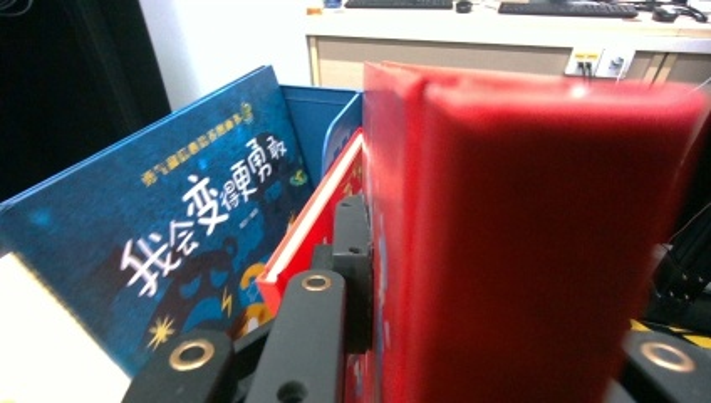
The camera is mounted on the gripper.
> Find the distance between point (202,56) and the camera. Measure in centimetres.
I'd estimate 157.3 cm.
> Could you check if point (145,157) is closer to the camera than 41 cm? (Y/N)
Y
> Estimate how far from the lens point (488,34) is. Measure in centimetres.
121.0 cm, roughly.
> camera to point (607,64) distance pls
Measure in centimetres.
Close to 115.4 cm.
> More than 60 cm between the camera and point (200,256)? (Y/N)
N
